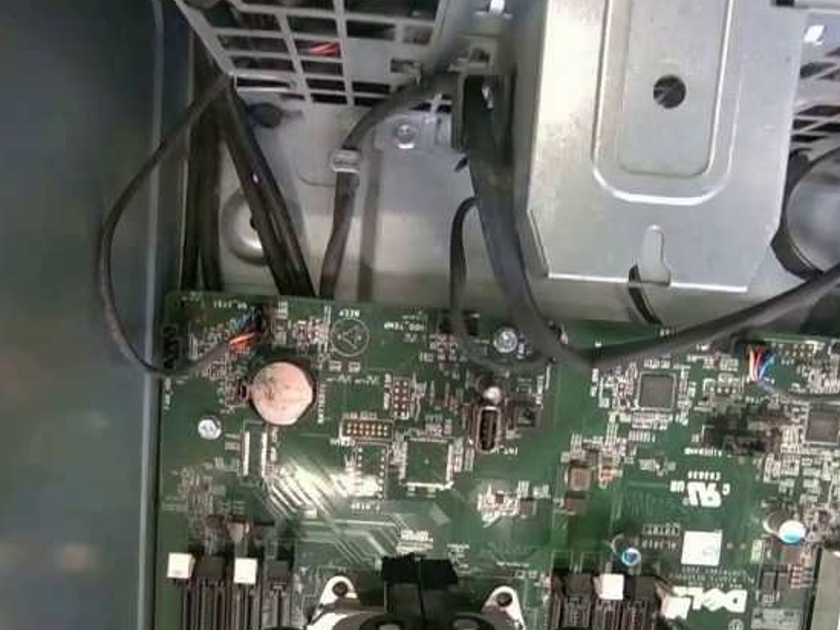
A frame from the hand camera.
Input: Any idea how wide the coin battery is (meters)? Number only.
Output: 0.020
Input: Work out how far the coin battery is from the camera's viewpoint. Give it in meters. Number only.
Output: 0.194
